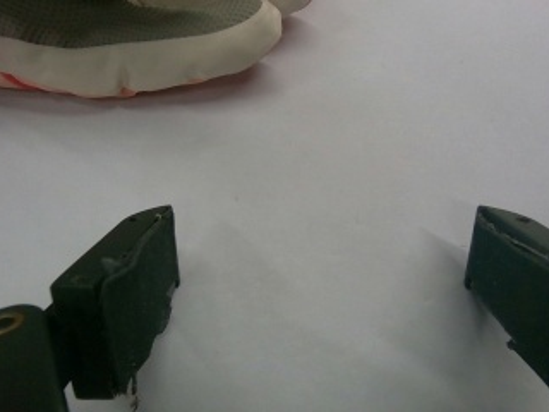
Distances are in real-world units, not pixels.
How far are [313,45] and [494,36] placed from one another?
82mm

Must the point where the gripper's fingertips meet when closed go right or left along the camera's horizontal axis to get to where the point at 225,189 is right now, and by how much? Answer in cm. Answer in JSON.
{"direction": "left", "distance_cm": 3.0}

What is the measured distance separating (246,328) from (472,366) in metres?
0.06

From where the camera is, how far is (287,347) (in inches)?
4.04

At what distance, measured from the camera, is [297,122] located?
5.48 inches

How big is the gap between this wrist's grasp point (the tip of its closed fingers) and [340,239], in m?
0.01

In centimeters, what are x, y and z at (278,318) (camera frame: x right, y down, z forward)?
(0.1, 3.2, 10.6)

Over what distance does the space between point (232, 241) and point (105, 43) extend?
7.8 centimetres

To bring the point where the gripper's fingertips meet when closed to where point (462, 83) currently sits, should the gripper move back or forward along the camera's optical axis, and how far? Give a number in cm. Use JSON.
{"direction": "forward", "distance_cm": 3.6}

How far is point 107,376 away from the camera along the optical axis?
6.6 centimetres

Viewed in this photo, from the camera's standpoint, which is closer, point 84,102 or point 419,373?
point 419,373

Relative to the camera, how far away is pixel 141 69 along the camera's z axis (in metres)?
0.13

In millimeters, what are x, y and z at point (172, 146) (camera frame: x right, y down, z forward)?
(-36, -21, 133)

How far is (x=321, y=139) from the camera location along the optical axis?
13.5cm

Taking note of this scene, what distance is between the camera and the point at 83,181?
0.371ft

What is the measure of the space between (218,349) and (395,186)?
0.08 meters

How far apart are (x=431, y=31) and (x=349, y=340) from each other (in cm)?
13.8

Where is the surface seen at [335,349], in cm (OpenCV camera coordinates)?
(1.7, 4.0, 10.2)

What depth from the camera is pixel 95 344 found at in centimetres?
6.4

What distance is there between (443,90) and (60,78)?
14.2cm

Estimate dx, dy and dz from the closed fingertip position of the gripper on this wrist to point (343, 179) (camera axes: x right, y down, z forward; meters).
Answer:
(0.010, -0.016, 0.016)

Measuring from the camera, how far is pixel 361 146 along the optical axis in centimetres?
13.4

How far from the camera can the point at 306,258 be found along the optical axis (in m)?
0.12
